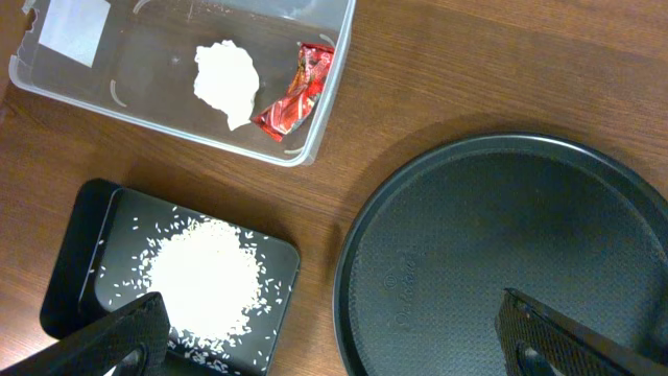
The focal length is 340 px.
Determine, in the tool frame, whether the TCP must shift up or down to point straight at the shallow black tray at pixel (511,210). Down
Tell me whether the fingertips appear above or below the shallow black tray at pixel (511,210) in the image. Below
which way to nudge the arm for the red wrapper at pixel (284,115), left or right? Left
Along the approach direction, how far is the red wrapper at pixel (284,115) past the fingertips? Around 30.2 cm
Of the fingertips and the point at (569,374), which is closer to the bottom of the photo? The point at (569,374)
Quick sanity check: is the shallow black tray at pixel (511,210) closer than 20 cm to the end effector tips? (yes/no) No
